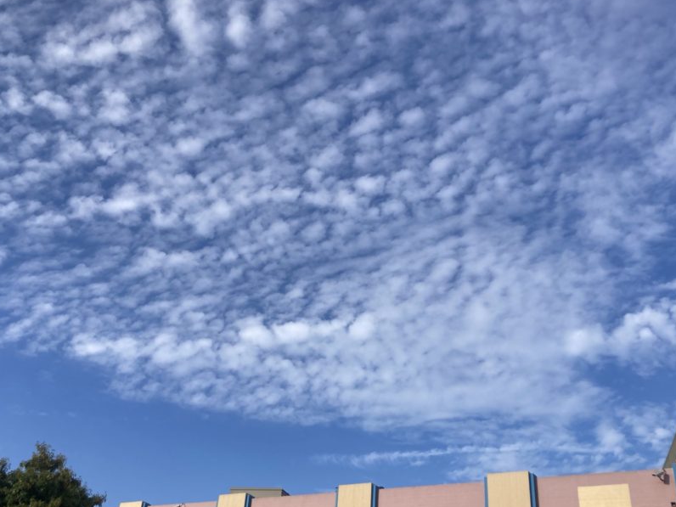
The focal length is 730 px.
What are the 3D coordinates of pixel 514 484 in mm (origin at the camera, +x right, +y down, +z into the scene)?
(7260, 9529, 30122)

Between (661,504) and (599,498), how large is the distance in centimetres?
223

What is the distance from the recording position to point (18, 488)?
31588 millimetres

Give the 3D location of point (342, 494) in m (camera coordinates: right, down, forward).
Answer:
(0.21, 11.18, 33.73)

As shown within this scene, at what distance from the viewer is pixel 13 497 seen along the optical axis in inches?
1234

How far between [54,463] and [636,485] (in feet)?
82.8

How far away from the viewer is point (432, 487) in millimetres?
32184

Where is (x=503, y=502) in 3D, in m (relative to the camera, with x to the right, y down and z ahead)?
(6.77, 10.21, 29.95)

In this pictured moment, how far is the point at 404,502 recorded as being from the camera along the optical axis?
1274 inches

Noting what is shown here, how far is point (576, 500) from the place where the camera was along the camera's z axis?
94.6 ft

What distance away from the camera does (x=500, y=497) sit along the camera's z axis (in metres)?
30.1

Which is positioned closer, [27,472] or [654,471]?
[654,471]

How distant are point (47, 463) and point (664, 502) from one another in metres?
26.2

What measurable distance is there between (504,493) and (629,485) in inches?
191

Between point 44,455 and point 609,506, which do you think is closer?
point 609,506

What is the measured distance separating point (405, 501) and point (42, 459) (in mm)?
16739

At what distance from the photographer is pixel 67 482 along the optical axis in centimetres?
3303

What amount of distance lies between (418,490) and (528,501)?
510 cm

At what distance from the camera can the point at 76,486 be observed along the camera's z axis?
3325 cm

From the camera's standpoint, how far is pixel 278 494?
43.1m
